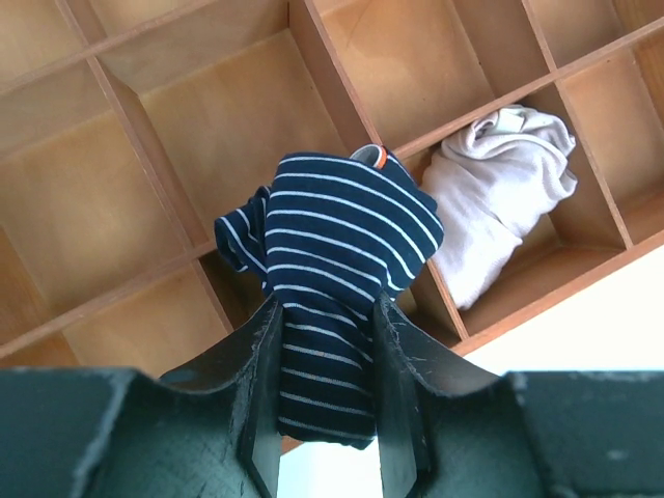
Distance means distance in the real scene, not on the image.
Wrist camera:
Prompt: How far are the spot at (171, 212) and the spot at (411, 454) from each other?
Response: 149 mm

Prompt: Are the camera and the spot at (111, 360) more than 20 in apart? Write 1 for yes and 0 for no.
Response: 0

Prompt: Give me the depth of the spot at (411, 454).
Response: 64 mm

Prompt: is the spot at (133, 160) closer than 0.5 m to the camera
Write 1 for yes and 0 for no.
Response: 1

